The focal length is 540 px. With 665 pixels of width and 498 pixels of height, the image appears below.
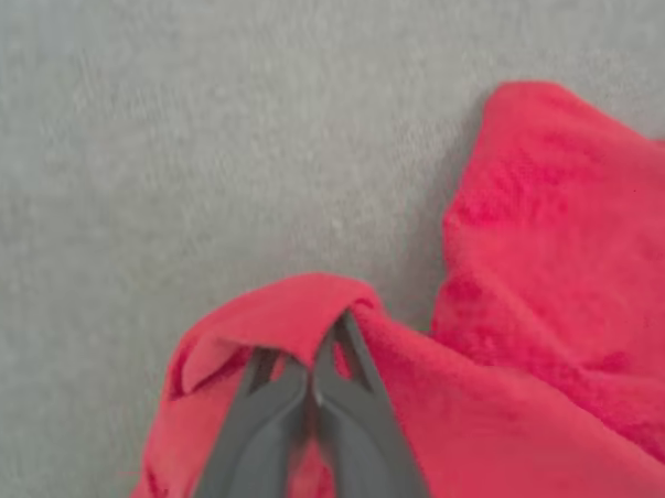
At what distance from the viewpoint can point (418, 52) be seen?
0.253 meters

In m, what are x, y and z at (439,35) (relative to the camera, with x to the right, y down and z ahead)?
(0.050, -0.100, 0.256)

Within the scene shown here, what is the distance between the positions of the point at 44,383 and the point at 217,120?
0.429 feet

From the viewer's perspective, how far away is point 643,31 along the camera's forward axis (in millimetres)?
269

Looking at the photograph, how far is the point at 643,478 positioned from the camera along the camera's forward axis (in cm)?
17.7

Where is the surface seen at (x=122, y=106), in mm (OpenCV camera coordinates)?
(-92, -62, 234)

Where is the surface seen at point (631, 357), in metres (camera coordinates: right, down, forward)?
(0.120, 0.044, 0.217)

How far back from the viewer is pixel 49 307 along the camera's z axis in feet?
0.709

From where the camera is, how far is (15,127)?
22.9 cm

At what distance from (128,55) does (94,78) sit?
18 millimetres

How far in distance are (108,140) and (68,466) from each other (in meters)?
0.136

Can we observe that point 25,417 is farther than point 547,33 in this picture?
No

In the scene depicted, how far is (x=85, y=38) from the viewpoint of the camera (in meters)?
0.241

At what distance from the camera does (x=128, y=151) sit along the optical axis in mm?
230

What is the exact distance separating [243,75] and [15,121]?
0.100m

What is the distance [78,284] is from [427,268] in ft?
0.479

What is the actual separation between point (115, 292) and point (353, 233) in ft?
0.335

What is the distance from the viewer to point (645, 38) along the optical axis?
0.268 metres

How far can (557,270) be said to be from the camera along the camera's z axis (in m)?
0.222

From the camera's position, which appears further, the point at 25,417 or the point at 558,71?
the point at 558,71
